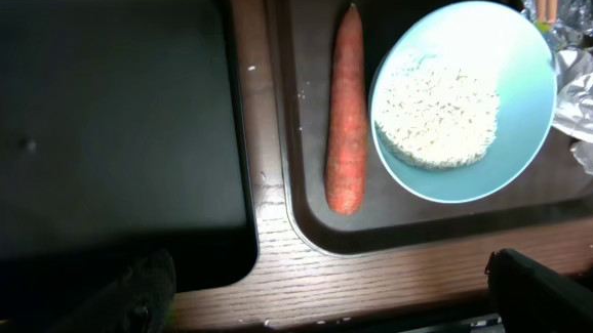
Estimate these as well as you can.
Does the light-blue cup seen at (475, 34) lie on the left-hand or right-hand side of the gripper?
Going by the photo, right.
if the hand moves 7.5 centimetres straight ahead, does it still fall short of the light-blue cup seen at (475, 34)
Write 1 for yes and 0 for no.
1
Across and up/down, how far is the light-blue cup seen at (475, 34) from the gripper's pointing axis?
The gripper should go 9.2 centimetres right and 4.5 centimetres up.
